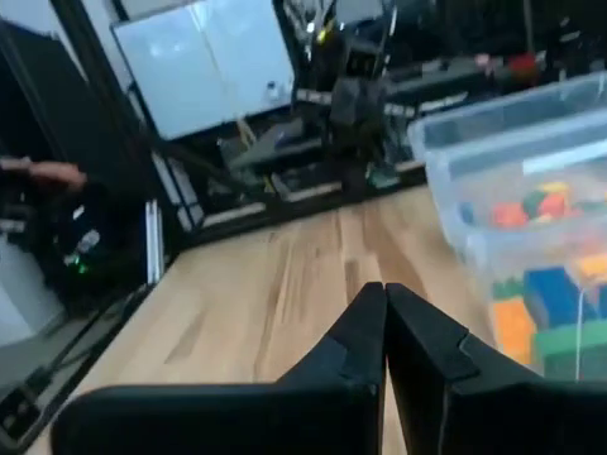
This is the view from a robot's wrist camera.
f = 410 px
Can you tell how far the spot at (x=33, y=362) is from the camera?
91.4 inches.

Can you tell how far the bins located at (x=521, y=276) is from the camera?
8.1 inches.

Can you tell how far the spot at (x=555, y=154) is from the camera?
12.9 inches.

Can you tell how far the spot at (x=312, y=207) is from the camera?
30.5 inches.

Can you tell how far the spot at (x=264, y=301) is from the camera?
20.8 inches.

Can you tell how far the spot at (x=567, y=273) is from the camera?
7.9 inches.

